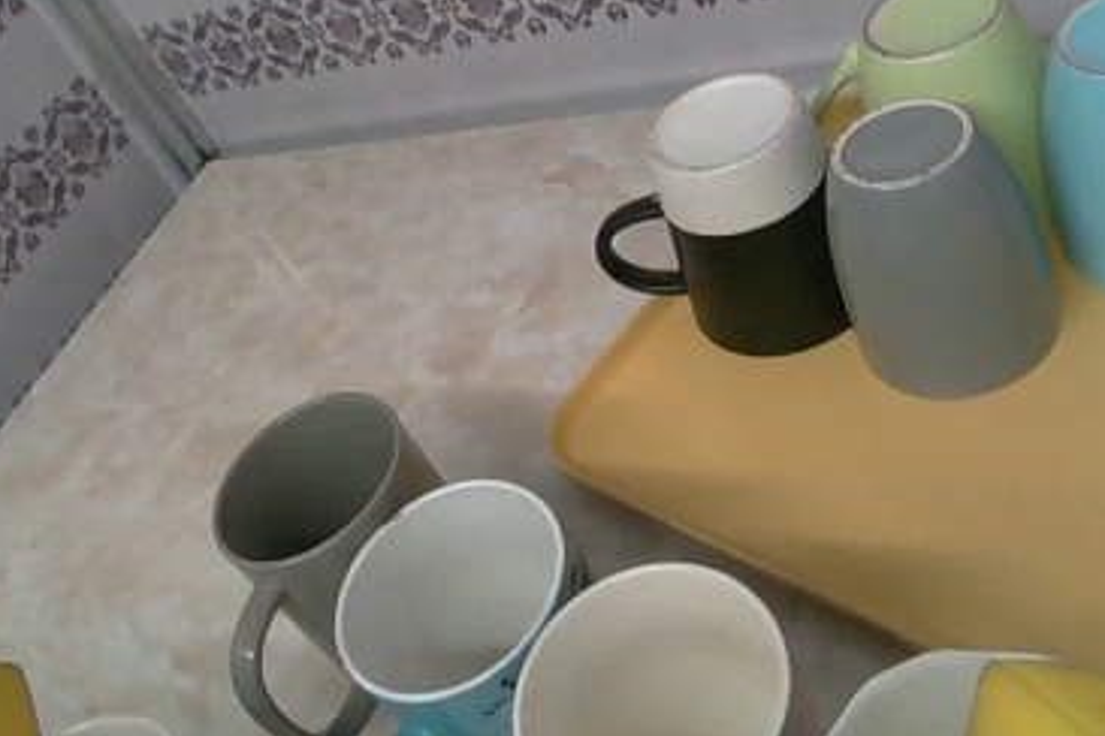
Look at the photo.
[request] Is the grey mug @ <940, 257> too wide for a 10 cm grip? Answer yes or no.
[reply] no
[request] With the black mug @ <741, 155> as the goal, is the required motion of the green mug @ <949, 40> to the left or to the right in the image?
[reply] left
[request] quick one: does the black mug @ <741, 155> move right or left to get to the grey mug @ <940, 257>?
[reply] right
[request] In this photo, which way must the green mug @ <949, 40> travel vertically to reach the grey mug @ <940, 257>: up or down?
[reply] down
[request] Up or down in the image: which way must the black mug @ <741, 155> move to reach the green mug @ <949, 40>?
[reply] up
